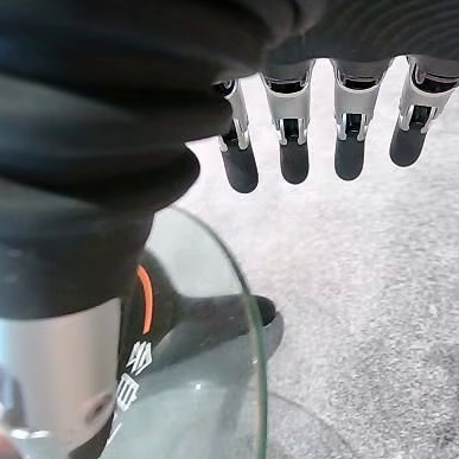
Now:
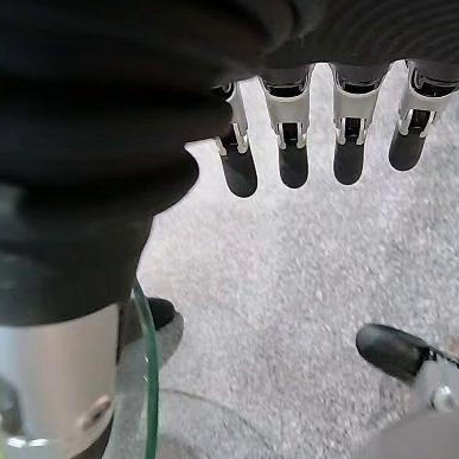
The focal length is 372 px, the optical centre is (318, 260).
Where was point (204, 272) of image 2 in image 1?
[306, 273]
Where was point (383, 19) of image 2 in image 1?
on the gripper
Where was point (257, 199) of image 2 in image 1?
[366, 199]
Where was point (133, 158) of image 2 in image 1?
on the gripper
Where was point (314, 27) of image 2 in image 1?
on the gripper
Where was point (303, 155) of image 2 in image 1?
on the gripper
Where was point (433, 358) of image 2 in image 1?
out of view
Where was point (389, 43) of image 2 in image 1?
on the gripper
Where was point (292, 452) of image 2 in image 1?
out of view
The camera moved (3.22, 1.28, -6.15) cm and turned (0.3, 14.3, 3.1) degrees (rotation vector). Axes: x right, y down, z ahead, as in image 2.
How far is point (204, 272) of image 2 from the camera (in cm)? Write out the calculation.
Match in image 1: (306, 273)
Lens distortion: small
Without the rotation = (306, 273) rotated by (-0.3, -14.3, -3.1) degrees = (211, 279)
Shift in x = 211 − 204 = 7 px, too small to triangulate
Estimated depth ≈ 72.2 cm
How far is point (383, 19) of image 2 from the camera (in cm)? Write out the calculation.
Match in image 1: it moves with the camera, so can't triangulate
Estimated depth ≈ 6.6 cm
